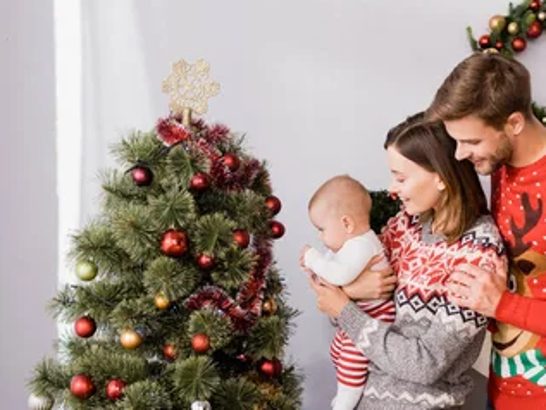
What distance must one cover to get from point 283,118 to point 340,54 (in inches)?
10.5

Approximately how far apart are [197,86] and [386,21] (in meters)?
1.05

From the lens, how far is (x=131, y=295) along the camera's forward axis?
6.59 feet

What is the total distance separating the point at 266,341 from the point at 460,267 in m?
0.53

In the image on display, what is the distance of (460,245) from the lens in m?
1.76

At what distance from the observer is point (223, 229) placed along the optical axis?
1.94 m

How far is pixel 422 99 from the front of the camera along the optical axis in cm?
296

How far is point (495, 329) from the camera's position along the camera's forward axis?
5.94 feet

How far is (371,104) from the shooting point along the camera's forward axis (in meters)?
2.96

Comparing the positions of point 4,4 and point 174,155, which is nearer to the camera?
point 174,155

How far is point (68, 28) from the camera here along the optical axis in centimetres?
291

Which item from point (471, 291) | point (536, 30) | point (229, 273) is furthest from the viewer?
point (536, 30)

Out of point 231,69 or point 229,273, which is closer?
point 229,273

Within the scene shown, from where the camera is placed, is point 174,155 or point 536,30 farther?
point 536,30

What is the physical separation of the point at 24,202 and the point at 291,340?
0.91 m

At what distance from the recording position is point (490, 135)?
1705 mm

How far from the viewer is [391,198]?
2600 mm

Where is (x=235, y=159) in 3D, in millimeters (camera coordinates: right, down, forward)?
(-80, -97, 2045)

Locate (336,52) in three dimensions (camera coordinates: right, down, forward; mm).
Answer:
(199, -474, 2958)

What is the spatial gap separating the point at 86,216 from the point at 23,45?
1.76 feet

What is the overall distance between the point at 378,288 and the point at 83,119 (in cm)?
137

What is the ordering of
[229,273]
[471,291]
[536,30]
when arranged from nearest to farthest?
[471,291] → [229,273] → [536,30]

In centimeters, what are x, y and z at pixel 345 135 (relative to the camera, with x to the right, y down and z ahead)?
(23, -22, 296)
